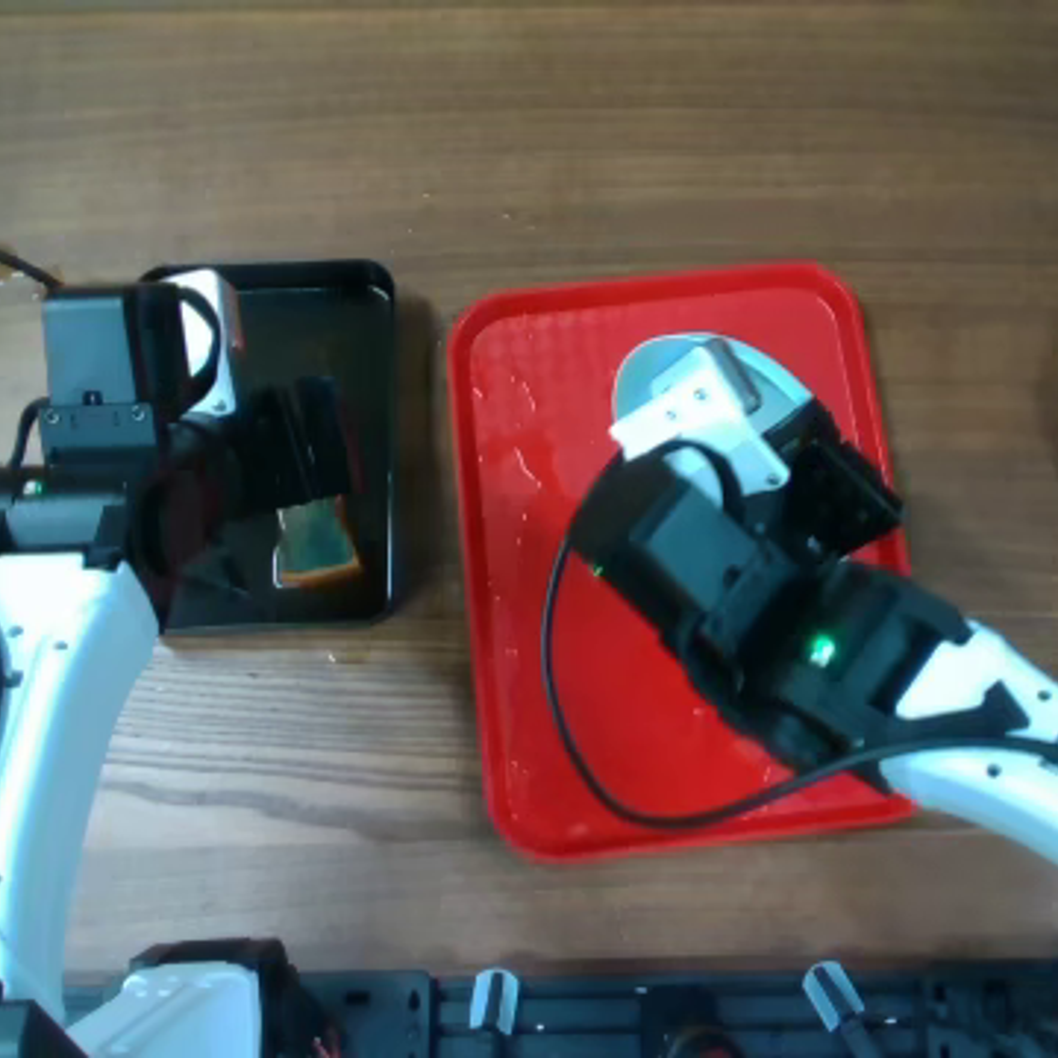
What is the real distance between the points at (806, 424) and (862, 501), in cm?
4.6
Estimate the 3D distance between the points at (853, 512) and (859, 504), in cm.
0.7
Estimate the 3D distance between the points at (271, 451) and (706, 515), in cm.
27.5
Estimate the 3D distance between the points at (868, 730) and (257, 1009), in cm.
36.8
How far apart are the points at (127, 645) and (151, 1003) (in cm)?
18.5
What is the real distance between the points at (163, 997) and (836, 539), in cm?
37.7
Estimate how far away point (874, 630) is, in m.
0.52
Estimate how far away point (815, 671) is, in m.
0.52
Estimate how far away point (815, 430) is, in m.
0.64
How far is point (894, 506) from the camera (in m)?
0.65
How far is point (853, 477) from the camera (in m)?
0.64
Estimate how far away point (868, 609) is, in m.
0.53
